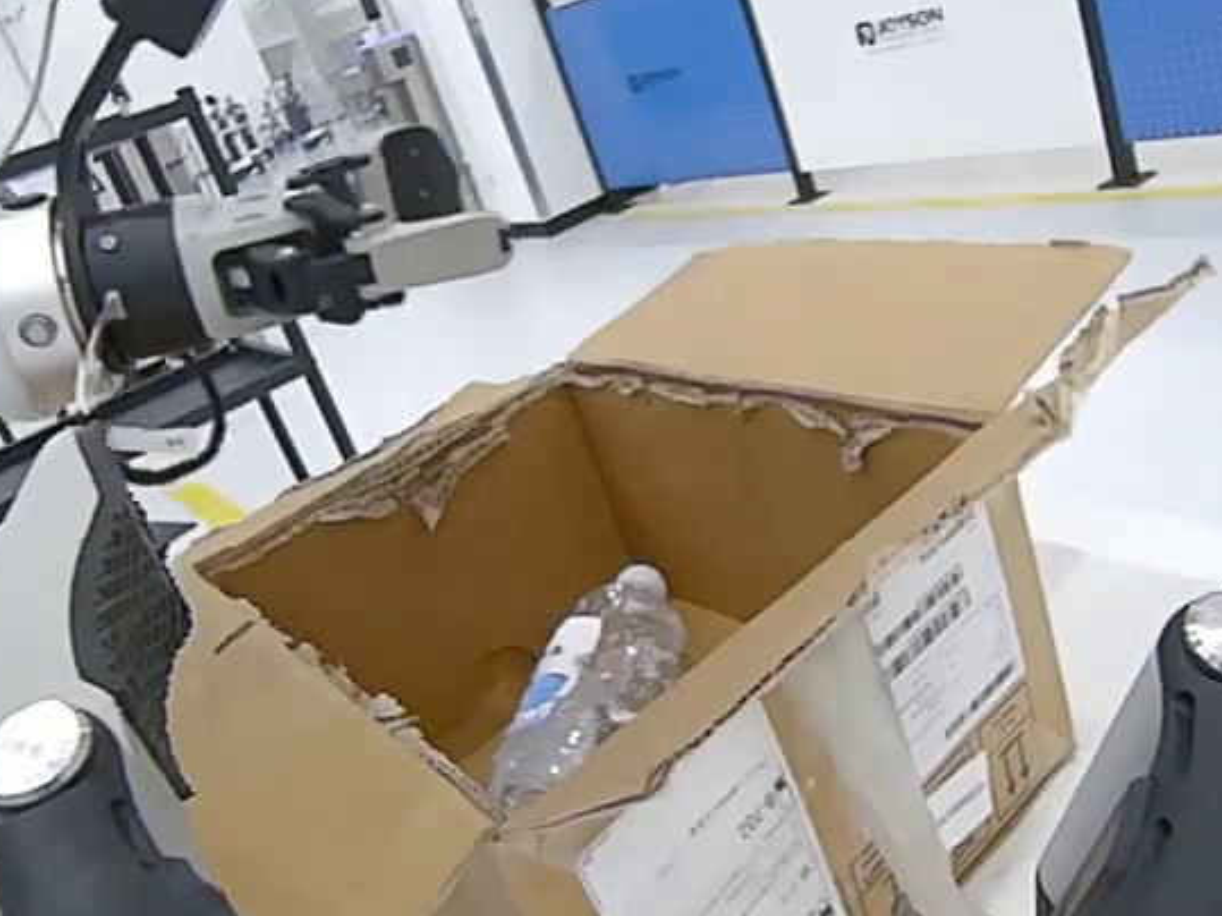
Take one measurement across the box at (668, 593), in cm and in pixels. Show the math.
Physical size ≈ 37.6 cm
Edges: (274, 504), (1059, 683)
Size in pixels = √((1059 − 274)² + (683 − 504)²) = 805 px
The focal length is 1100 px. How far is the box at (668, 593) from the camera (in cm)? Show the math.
Depth = focal length × physical size / size in pixels = 1100 × 37.6 / 805 = 51.4 cm
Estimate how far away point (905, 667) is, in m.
0.381
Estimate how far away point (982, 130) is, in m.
3.600
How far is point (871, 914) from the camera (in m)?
0.390
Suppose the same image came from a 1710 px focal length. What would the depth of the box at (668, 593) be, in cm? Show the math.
Depth = focal length × physical size / size in pixels = 1710 × 37.6 / 805 = 79.9 cm
